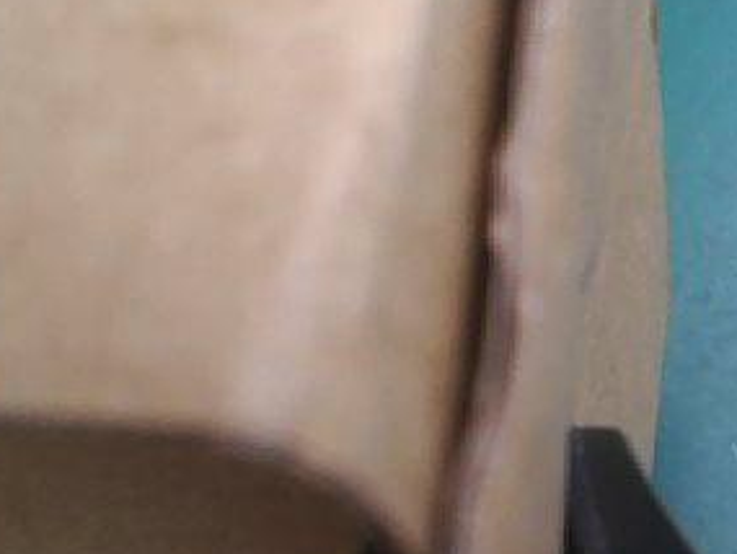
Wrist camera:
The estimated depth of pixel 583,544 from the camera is 0.098 m.
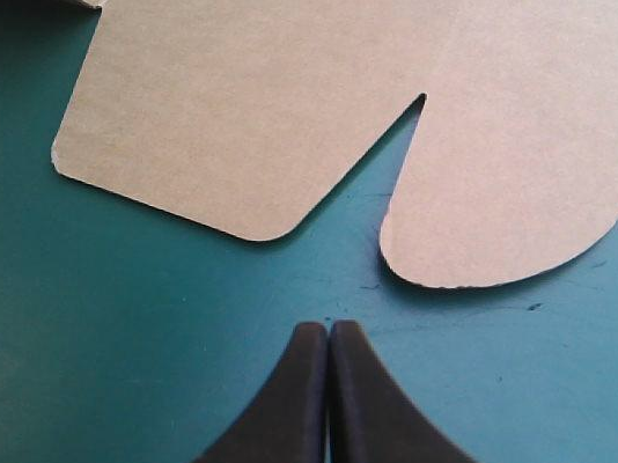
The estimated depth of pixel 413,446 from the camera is 0.075 m.
